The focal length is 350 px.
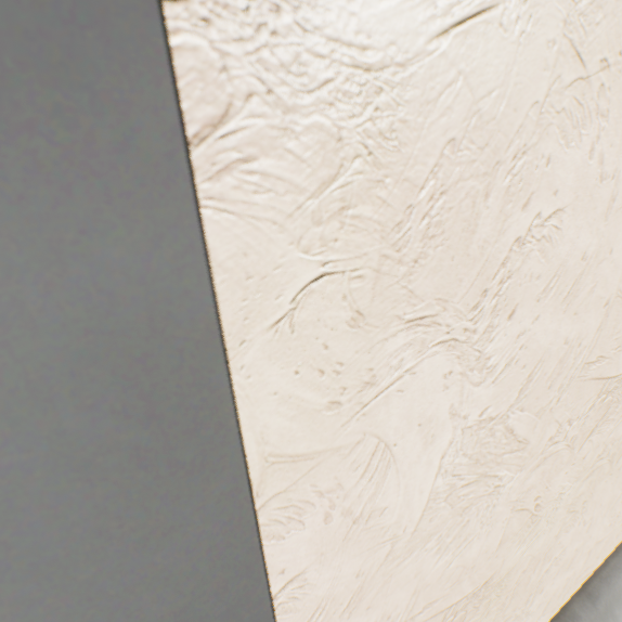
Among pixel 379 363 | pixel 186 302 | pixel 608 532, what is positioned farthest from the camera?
pixel 608 532

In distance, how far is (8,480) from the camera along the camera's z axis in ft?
0.87

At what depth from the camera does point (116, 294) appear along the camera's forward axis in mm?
259

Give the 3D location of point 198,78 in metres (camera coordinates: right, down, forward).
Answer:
(-0.09, -0.18, 0.26)

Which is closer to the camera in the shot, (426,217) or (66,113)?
(66,113)

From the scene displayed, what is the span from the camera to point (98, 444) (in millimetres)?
291

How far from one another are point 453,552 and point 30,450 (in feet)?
2.90

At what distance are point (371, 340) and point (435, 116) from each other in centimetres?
28

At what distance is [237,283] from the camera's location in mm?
338

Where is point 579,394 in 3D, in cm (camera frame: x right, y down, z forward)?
(66, 21, 89)

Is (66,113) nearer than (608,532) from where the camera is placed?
Yes

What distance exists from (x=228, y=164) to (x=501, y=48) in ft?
1.20

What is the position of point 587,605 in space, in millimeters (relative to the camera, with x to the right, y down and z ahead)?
(883, 937, 1183)

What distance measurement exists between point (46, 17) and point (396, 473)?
0.66 meters

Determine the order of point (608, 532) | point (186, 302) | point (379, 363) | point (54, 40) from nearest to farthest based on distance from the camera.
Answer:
point (54, 40) < point (186, 302) < point (379, 363) < point (608, 532)

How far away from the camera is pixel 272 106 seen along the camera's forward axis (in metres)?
0.30

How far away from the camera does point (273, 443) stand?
43cm

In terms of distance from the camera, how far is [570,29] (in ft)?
1.49

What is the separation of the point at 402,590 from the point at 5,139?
37.4 inches

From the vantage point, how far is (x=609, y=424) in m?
1.10

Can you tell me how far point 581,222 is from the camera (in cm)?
63

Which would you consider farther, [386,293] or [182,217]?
[386,293]

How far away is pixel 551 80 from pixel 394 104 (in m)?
0.28
